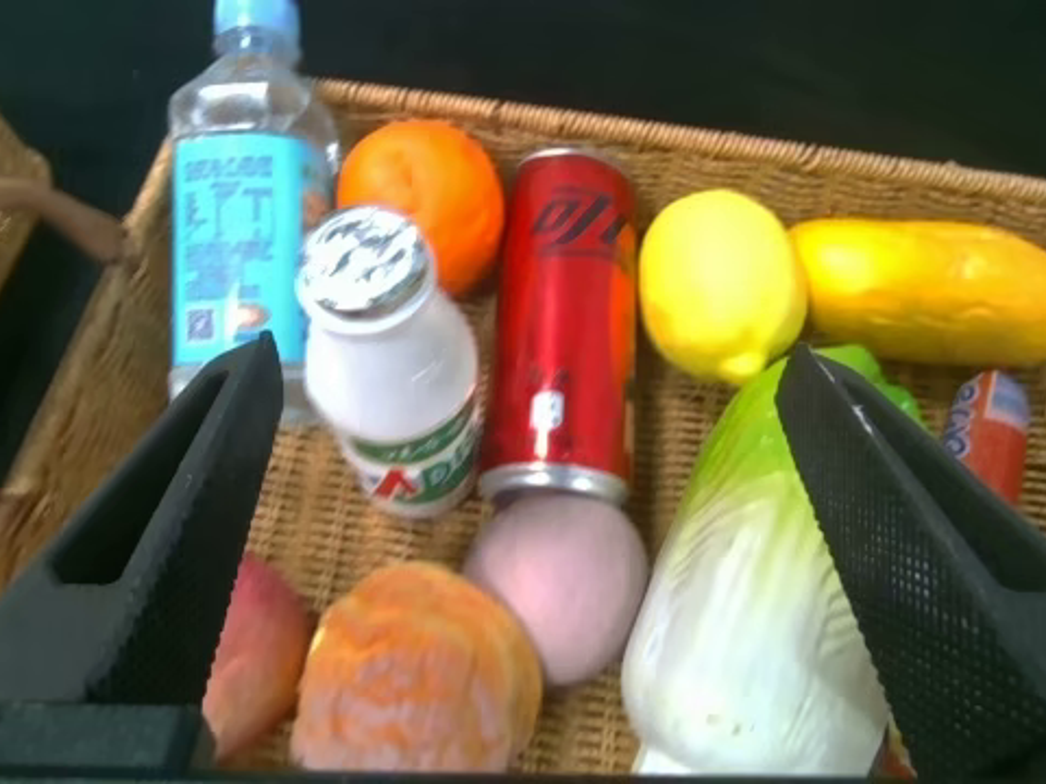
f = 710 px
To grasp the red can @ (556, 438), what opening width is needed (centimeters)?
5.3 cm
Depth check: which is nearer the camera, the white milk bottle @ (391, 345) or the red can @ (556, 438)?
the white milk bottle
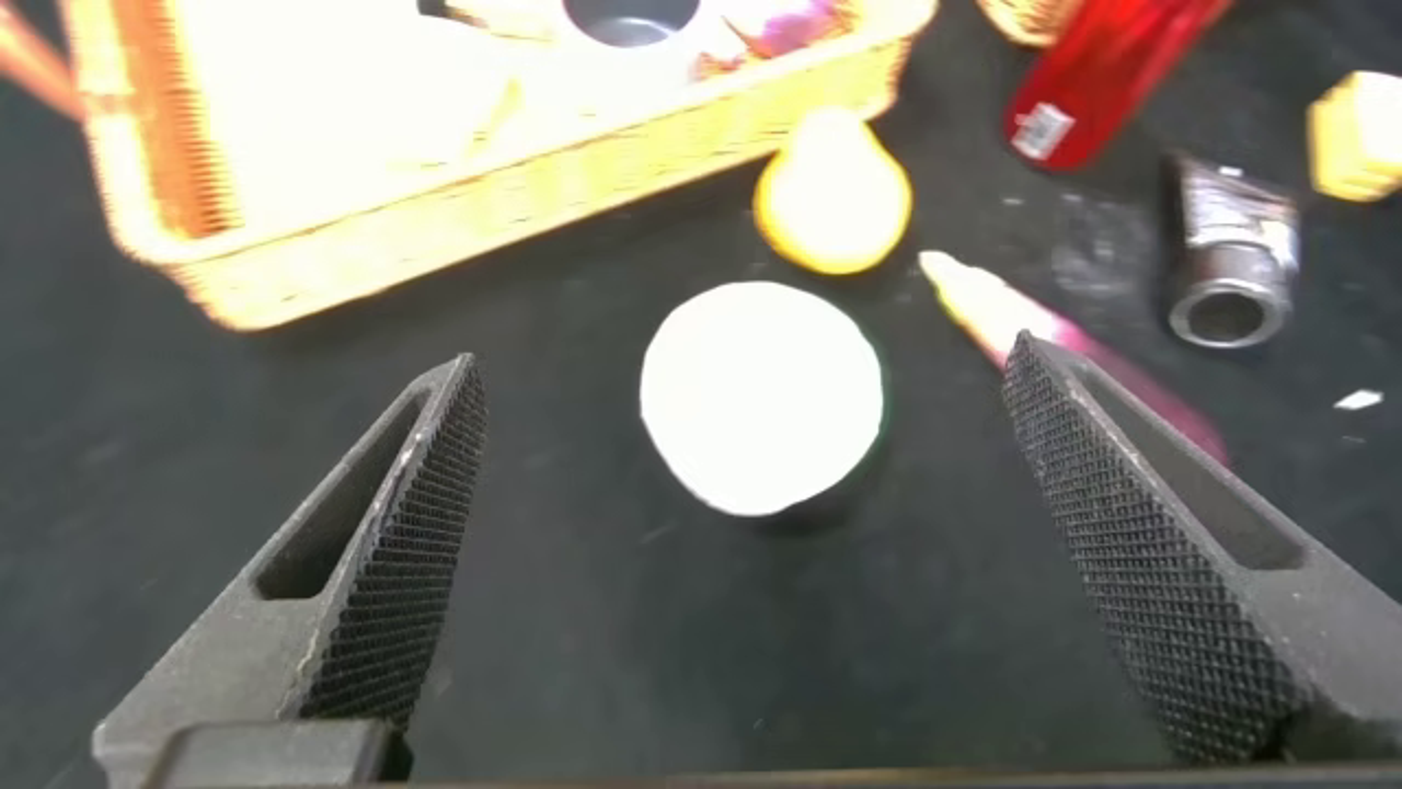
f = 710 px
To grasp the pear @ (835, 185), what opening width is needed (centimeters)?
7.3 cm
